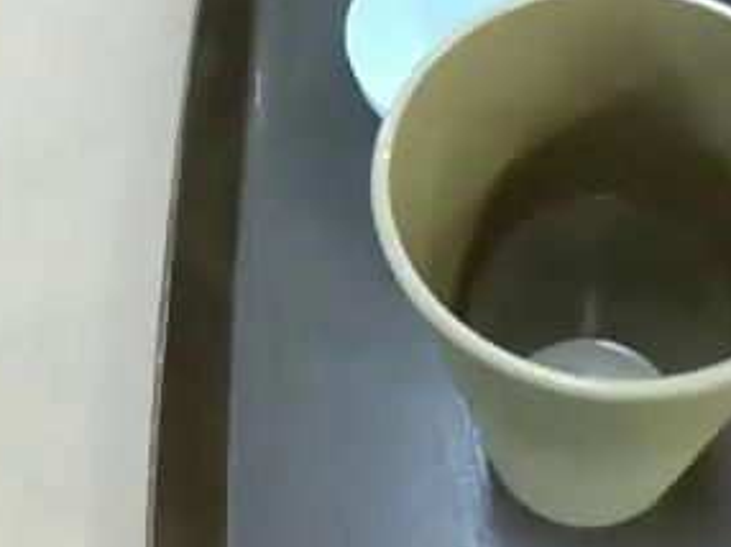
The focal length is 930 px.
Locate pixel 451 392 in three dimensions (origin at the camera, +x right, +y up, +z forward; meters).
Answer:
(0.029, -0.040, 0.310)

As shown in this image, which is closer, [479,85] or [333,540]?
[479,85]

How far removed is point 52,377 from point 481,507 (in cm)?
17.5

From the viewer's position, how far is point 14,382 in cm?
35.3

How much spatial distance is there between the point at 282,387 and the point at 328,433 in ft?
0.080

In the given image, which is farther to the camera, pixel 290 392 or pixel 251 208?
pixel 251 208

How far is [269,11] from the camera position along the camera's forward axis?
1.339 feet

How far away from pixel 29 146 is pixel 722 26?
328 millimetres

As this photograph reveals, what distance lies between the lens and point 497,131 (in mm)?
200

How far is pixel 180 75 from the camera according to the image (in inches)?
16.02

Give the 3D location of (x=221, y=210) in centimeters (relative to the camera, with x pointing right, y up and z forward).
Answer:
(-5.6, 2.4, 35.4)

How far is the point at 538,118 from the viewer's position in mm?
204

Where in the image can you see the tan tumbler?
(619, 256)

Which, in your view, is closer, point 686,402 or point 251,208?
point 686,402

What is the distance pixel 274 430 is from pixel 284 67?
159mm

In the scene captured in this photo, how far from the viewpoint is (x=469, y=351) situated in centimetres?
14.4

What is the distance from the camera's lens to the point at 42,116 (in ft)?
1.364

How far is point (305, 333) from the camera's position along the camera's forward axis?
1.087 feet
